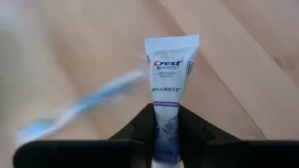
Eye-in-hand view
### How far is the small white Crest toothpaste tube located at (170, 70) from the point at (89, 62)? No need to be exact. Tell me briefly.
12 cm or so.

### For the log: distance between the point at (78, 87) and the point at (51, 128)? No need to be exact. Tell me briefly.
Estimated: 6 cm.

### Quick one: the point at (78, 87) or the small white Crest toothpaste tube located at (170, 70), which is farther out from the camera? Tell me briefly.
I think the point at (78, 87).

### How far apart, point to point, are the point at (7, 116) and the point at (40, 158)? No need to be exact. Tell me briefly.
Looks like 23 cm.

### Does the point at (219, 122) lie farther from the camera than the point at (51, 128)?
nope

